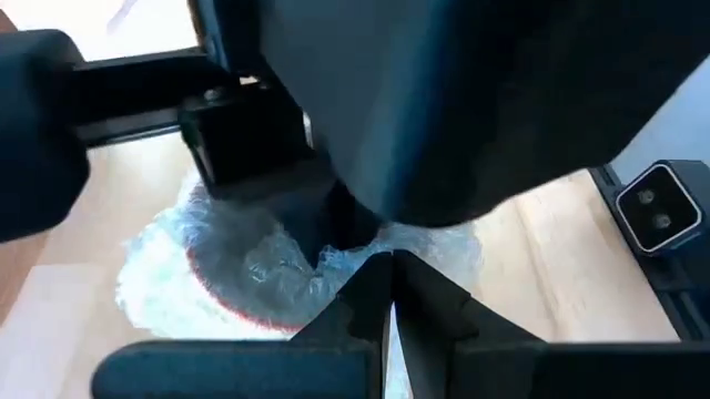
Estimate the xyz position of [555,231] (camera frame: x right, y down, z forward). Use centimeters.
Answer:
(12.1, 1.7, 22.0)

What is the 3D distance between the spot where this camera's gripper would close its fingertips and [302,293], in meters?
0.042

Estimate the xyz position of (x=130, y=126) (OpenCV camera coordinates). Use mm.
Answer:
(-54, -18, 84)

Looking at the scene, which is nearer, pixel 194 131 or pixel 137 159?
pixel 194 131

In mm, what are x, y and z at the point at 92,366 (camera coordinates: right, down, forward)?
(-135, 83, 181)

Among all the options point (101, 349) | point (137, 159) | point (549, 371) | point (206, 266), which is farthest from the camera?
point (137, 159)

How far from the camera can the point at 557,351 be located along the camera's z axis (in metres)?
0.034

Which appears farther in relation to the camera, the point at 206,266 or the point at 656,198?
the point at 656,198

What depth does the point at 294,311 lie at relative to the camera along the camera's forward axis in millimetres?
132

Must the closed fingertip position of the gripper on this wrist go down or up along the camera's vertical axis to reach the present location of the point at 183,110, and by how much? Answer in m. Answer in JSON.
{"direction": "up", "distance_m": 0.041}

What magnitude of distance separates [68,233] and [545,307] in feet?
0.941

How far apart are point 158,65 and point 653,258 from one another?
26.6 cm

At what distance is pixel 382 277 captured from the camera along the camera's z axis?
8.4 cm

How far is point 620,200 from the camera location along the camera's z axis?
0.233 metres

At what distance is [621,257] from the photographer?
0.689ft

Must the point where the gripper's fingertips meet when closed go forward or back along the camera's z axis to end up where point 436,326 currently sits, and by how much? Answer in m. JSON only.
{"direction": "back", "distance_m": 0.044}

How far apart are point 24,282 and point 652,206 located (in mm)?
375

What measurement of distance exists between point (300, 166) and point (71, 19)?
406mm

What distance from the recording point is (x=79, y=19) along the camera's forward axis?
0.348 metres

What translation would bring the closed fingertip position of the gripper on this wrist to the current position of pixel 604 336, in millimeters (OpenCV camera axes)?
(120, 51, 79)

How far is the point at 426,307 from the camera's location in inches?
2.80

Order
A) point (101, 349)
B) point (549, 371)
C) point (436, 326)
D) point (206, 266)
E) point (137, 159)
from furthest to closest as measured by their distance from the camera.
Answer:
1. point (137, 159)
2. point (101, 349)
3. point (206, 266)
4. point (436, 326)
5. point (549, 371)

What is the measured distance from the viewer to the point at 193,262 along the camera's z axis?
0.132 m

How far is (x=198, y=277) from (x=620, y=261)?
227mm

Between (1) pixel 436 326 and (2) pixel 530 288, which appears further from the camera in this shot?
(2) pixel 530 288

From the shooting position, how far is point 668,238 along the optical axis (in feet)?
0.684

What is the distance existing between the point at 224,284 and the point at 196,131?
0.068 metres
